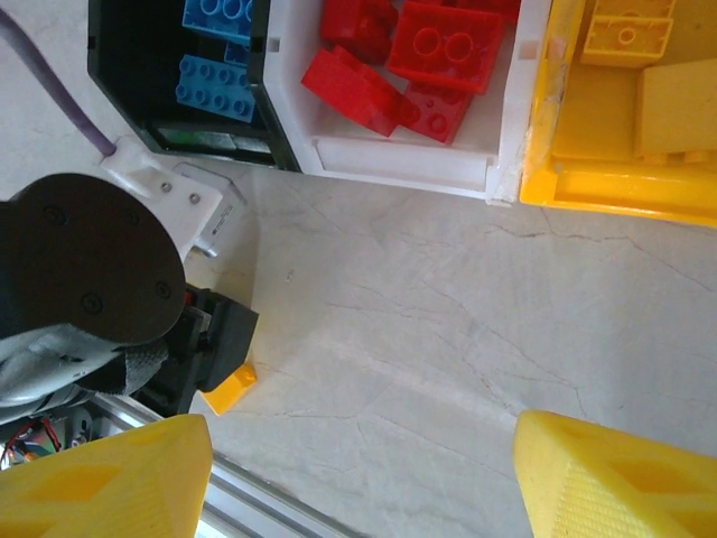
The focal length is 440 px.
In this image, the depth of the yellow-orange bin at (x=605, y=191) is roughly 19.2cm.
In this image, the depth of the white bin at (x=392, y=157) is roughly 22.6cm.
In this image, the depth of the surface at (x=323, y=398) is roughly 31.0cm.
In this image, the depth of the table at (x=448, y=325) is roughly 26.8cm.
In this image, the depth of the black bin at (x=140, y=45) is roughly 26.8cm.
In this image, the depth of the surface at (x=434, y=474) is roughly 28.5cm.
